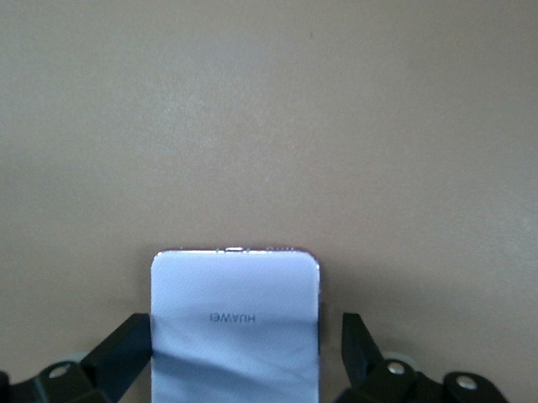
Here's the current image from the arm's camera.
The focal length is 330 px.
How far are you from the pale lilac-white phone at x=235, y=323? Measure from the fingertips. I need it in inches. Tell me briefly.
Measured at the fingertips, my distance to the pale lilac-white phone at x=235, y=323 is 0.9 inches.
